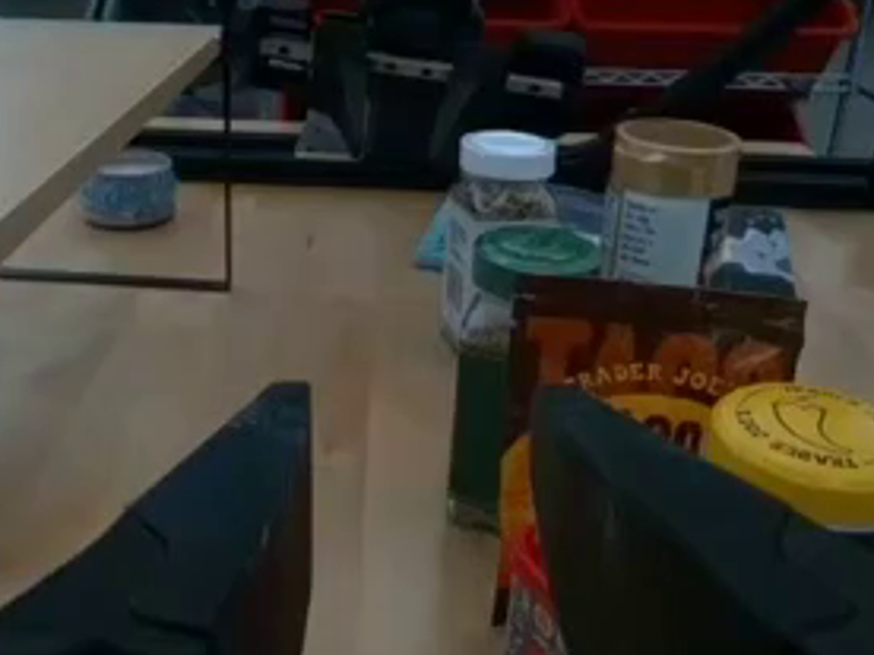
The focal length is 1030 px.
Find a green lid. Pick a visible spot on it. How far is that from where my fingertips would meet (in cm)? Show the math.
Where the fingertips would meet: pixel (435, 435), depth ≈ 11.0 cm
Green lid: pixel (517, 242), depth ≈ 36.0 cm
Ahead = object depth − fingertip depth = 36.0 − 11.0 = 25.0 cm
Right of the fingertips ≈ 5.2 cm
Down from the fingertips ≈ -2.4 cm
Total distance = √(ahead² + right² + down²) = √(25.0² + 5.2² + (-2.4)²) = 25.6 cm
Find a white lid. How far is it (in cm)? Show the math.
Pixel: (511, 156)
Edge pixels: (460, 156), (555, 156)
Apparent size = 555 − 460 = 95 px
Actual size ≈ 4.3 cm
Depth = focal length × actual size / apparent size = 1030 × 4.3 / 95 = 46.6 cm
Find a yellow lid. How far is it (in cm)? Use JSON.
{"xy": [809, 441], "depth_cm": 23.9}
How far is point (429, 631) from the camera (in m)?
0.333
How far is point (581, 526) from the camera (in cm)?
9.3
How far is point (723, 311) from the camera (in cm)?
28.0
